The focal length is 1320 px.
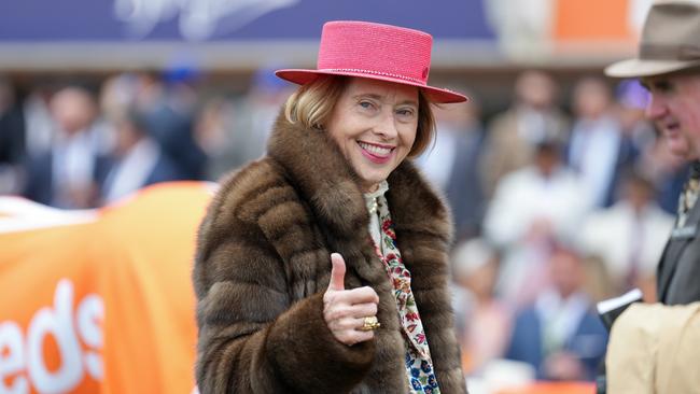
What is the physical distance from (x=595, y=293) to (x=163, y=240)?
15.5 feet

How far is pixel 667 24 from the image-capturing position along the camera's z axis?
4875 millimetres

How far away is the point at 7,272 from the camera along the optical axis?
5125 mm

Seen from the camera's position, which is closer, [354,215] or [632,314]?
[354,215]

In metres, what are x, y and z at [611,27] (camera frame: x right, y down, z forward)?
(2.84, -1.84, 14.32)

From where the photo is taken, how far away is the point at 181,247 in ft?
16.6

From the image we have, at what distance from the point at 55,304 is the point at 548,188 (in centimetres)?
650

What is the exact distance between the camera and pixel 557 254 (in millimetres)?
8883

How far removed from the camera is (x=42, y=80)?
1664 centimetres

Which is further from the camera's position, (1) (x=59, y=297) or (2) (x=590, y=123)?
(2) (x=590, y=123)

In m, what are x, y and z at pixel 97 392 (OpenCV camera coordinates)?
(-0.95, 0.73, 4.93)

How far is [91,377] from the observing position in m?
4.93

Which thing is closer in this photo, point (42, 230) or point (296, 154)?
point (296, 154)

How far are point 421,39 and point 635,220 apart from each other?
6386 millimetres

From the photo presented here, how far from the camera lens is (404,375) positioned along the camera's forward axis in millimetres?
3750

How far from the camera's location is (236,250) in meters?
3.62

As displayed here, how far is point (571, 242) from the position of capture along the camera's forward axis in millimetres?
10172

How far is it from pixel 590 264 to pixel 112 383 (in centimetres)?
510

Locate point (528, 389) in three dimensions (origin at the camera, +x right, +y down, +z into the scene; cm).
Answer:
(92, 99, 680)

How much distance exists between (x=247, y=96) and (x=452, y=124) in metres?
4.34

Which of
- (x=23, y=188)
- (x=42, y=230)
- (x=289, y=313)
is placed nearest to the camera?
(x=289, y=313)

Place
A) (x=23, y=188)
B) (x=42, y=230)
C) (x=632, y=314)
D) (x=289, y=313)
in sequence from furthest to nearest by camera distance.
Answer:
(x=23, y=188), (x=42, y=230), (x=632, y=314), (x=289, y=313)

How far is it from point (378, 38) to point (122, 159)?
21.3 feet
